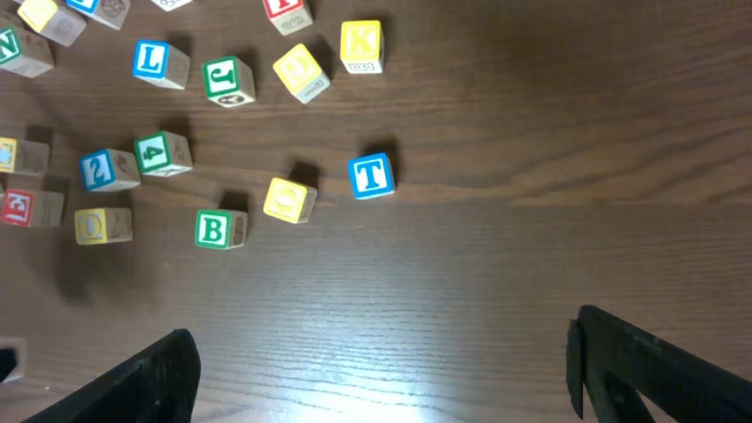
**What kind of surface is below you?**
It's a brown surface with a visible wood grain.

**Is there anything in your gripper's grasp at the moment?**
No, nothing that I can see.

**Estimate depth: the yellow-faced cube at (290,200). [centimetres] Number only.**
29.9

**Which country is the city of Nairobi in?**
Kenya

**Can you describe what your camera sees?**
I'm looking down at a brown wooden surface with a number of small alphabet blocks scattered on the left and towards the top. The blocks have blue, green, yellow and red faces, some showing letters or numbers. Dark gripper fingers show at the lower left and lower right, and the right side of the surface is mostly bare.

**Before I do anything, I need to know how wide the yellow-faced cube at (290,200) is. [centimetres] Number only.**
3.9

